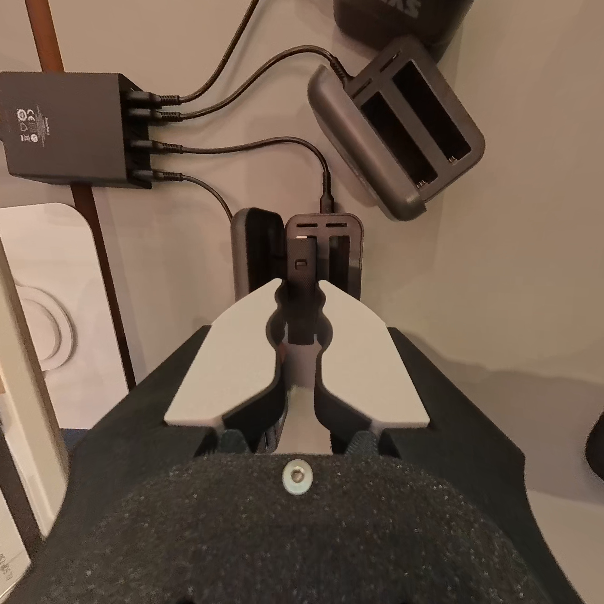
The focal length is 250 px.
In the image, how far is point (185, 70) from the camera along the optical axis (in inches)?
7.39

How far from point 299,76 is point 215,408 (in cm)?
22.0

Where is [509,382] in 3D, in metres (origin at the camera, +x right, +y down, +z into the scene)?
(0.169, 0.065, 0.206)

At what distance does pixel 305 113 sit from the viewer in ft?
0.604

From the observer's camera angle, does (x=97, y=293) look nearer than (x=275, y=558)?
No

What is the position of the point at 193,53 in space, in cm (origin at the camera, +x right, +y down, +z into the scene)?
(-7.9, -18.1, 18.5)

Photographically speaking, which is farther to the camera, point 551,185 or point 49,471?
point 551,185

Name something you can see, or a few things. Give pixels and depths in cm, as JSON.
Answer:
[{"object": "open charger", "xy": [323, 254], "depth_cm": 14.9}, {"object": "black power hub", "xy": [72, 131], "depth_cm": 18.2}, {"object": "black battery", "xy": [300, 294], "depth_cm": 14.4}, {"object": "table", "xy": [490, 277], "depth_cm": 19.2}]

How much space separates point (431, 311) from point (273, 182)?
0.162m

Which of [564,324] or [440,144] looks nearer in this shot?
[440,144]

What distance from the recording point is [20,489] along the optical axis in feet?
0.482

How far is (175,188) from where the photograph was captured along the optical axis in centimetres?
20.9

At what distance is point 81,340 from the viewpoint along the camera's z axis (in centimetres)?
24.8

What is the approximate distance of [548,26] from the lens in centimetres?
15.6

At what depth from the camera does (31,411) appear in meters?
0.138

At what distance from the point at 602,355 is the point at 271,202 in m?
0.279

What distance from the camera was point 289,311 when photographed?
0.148 metres

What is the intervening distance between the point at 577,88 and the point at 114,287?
377 millimetres
